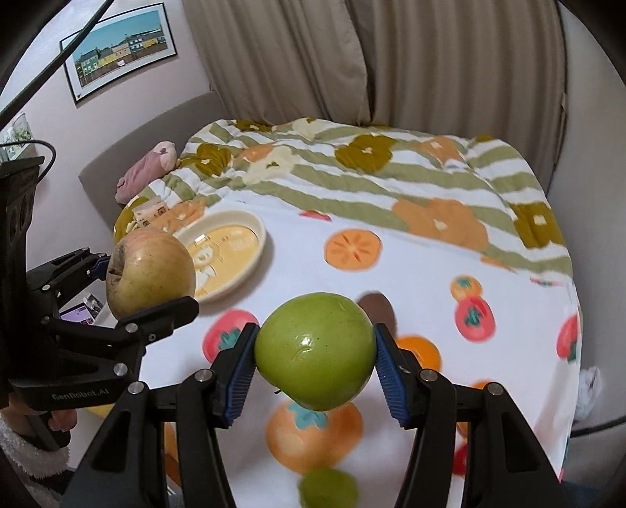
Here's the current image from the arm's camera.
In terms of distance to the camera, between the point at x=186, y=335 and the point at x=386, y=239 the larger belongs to the point at x=386, y=239.
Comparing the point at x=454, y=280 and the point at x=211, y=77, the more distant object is the point at x=211, y=77.
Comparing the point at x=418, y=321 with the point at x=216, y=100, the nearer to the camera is the point at x=418, y=321.
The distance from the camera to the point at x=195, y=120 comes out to 45.9 inches.
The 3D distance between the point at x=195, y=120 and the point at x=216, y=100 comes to 9.6 inches.
